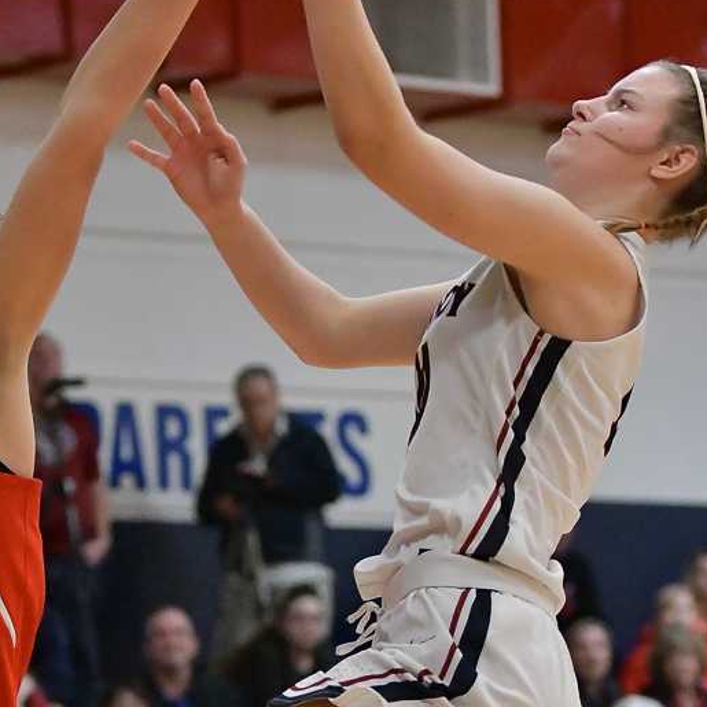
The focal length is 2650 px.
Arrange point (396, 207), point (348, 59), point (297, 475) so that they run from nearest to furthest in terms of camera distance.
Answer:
point (348, 59) → point (297, 475) → point (396, 207)

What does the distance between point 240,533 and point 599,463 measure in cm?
793

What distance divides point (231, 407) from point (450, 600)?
9.81 metres

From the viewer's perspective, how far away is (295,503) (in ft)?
40.7

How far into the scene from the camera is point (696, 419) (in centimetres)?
1578

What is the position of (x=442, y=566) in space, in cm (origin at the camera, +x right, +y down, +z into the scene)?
(14, 34, 426)

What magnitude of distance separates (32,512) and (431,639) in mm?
738

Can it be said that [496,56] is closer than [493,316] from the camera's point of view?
No

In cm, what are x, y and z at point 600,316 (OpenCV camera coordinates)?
(40, -6, 431)

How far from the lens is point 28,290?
4.31 meters

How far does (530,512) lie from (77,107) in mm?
984

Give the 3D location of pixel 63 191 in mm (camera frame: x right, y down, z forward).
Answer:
(-469, -262, 4279)

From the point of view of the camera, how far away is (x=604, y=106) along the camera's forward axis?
459 cm

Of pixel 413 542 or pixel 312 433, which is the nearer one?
pixel 413 542

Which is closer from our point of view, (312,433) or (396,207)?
(312,433)

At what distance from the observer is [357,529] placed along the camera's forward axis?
1417cm

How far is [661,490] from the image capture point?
15501 mm

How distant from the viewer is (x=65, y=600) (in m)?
12.2

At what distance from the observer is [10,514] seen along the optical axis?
4.38 metres

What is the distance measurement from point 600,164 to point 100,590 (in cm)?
887

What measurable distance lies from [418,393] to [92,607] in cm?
864

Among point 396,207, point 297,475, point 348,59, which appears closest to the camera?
point 348,59

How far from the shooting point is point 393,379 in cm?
1453
